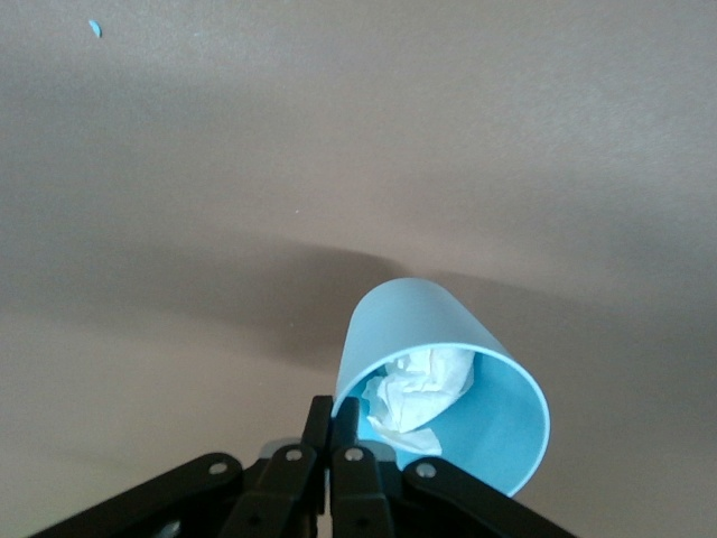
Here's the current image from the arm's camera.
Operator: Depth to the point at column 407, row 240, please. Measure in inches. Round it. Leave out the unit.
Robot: 9
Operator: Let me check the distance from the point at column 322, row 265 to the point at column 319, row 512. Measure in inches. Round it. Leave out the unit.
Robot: 5
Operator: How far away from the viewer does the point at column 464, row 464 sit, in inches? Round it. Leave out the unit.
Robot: 7
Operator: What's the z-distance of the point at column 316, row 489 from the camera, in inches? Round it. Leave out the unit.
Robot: 5
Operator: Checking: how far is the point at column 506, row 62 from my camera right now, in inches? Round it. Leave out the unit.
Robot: 8
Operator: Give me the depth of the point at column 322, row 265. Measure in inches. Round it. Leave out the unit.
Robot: 10
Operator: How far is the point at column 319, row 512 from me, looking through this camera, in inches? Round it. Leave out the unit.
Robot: 5
